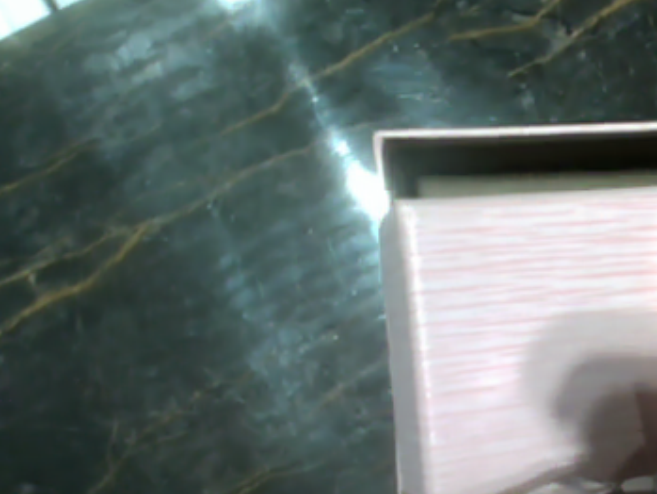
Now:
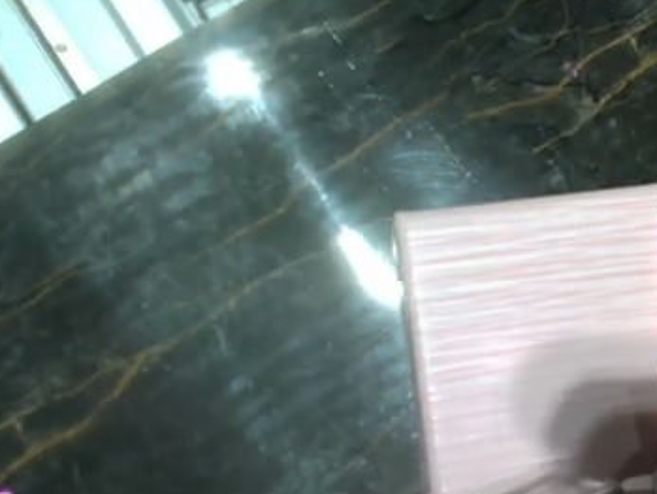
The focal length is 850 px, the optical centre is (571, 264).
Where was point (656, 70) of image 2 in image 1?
[626, 10]
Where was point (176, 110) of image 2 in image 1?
[187, 9]
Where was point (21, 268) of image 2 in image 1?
[41, 139]
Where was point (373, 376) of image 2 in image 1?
[349, 262]
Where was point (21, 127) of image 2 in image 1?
[47, 13]
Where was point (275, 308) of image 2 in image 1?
[265, 194]
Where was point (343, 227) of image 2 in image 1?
[330, 127]
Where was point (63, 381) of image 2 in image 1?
[73, 242]
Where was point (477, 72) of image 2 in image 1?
out of view
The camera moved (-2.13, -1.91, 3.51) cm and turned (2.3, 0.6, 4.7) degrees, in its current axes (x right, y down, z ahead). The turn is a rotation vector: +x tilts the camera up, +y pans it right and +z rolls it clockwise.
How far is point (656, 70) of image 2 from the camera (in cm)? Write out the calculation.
In image 1: (626, 10)
Lens distortion: small
Corrected for the turn = (626, 10) rotated by (-2.3, -0.6, -4.7) degrees = (597, 44)
Parallax in x = 597 - 656 = -59 px
Pixels from centre = 597 - 571 = 26 px
Depth = (focal length · move right - pixels from centre · move ahead) / parallax = (850 · (-2.13) - 26 · 3.51) / (-59) = (-1810.5 - 91.26) / (-59) = -1901.76 / (-59) = 32.2 cm
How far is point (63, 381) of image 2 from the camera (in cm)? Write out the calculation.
In image 1: (73, 242)
Lens distortion: small
Corrected for the turn = (73, 242) rotated by (-2.3, -0.6, -4.7) degrees = (62, 318)
Parallax in y = 318 - 381 = -63 px
Pixels from centre = 318 - 264 = 54 px
Depth = (focal length · move down - pixels from centre · move ahead) / parallax = (850 · (-1.91) - 54 · 3.51) / (-63) = (-1623.5 - 189.54) / (-63) = -1813.04 / (-63) = 28.8 cm
